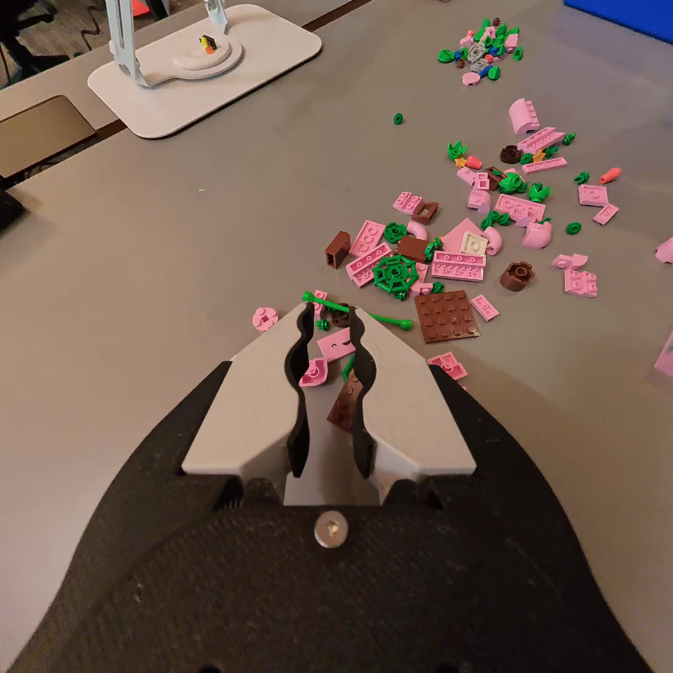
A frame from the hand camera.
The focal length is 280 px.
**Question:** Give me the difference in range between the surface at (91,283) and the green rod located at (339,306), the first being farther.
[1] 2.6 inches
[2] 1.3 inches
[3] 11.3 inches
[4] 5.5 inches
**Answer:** 2

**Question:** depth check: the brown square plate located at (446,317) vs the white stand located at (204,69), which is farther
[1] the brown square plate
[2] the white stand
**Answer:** 2

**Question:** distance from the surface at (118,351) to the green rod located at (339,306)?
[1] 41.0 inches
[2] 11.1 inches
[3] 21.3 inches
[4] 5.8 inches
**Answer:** 4

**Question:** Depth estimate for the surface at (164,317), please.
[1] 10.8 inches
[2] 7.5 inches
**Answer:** 2

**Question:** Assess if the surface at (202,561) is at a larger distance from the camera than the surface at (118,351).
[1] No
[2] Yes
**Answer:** 1

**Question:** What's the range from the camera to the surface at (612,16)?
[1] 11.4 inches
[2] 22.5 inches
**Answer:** 1

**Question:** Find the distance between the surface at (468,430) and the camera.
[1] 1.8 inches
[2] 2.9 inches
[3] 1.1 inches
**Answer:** 2

